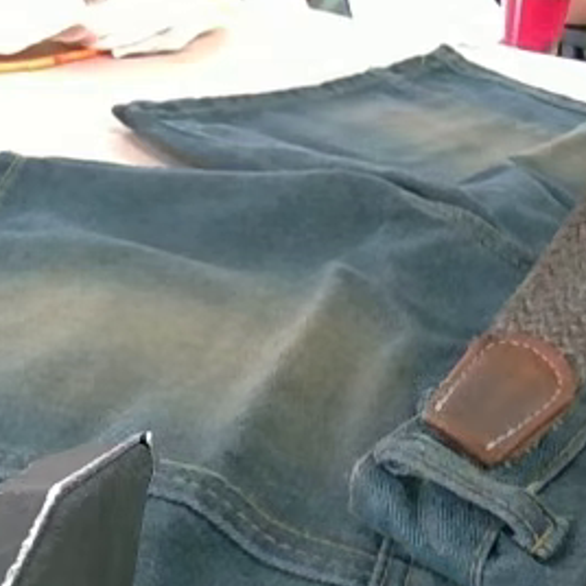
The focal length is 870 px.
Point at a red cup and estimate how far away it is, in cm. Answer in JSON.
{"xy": [536, 3], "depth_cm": 105.3}
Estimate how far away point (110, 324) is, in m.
0.30
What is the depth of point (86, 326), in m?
0.29
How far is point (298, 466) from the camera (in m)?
0.24
